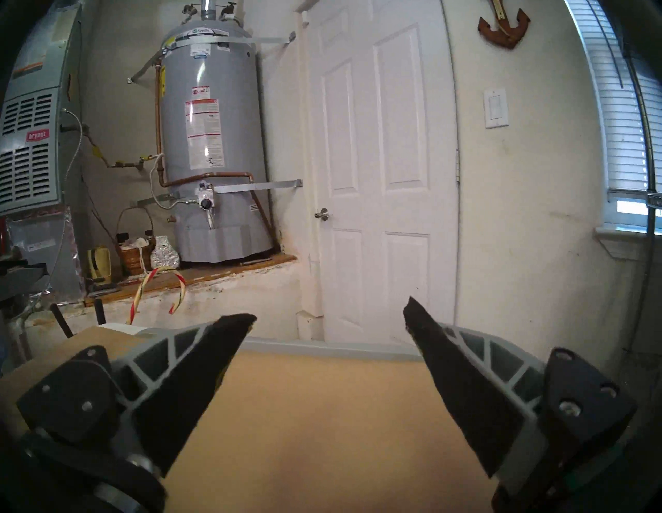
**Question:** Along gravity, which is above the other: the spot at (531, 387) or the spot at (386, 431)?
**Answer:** The spot at (531, 387) is higher.

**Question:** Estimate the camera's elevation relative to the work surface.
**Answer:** It's 18.4 centimeters up.

